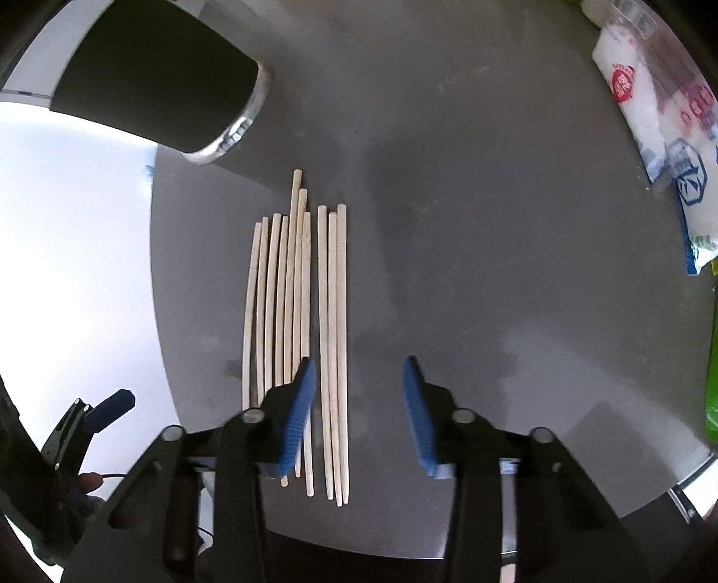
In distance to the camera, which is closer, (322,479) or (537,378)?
(537,378)

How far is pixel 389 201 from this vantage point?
0.14 m

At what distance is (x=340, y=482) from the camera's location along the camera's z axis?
0.511 ft

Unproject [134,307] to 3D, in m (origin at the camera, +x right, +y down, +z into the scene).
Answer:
(-1.064, 0.048, 1.011)

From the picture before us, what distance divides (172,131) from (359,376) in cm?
22.3

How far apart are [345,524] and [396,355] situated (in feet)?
0.49

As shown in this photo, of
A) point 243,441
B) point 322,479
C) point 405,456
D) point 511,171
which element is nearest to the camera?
point 243,441

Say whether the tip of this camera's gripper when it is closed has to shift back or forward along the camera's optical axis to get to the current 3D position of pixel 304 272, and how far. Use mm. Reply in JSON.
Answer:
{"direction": "forward", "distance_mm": 27}

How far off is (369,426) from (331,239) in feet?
0.36

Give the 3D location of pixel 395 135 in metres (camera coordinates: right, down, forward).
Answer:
(0.022, -0.093, 0.137)

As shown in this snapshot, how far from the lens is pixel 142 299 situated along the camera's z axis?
1060 mm

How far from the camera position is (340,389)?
15.2 cm

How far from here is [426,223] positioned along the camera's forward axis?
13.4 cm

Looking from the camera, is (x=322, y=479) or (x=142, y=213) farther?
(x=142, y=213)

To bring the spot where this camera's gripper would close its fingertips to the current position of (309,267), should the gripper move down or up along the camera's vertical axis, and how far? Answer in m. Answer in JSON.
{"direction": "up", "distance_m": 0.054}

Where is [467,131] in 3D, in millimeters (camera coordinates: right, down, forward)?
(61, -91, 122)

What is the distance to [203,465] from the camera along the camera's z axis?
62mm

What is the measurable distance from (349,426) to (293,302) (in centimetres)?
8.2

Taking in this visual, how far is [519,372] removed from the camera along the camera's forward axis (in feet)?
0.39

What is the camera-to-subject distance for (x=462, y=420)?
74mm

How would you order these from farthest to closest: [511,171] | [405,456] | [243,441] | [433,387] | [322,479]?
[322,479]
[405,456]
[511,171]
[433,387]
[243,441]

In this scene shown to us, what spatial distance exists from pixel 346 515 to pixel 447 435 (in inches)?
6.00

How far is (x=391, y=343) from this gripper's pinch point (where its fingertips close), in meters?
0.03

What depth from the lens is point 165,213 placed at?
0.731 ft

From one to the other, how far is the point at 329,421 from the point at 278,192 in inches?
5.88

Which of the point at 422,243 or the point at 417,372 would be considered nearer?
the point at 417,372

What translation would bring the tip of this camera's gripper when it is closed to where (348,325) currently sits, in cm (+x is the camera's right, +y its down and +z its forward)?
(-0.5, -2.1, 2.2)
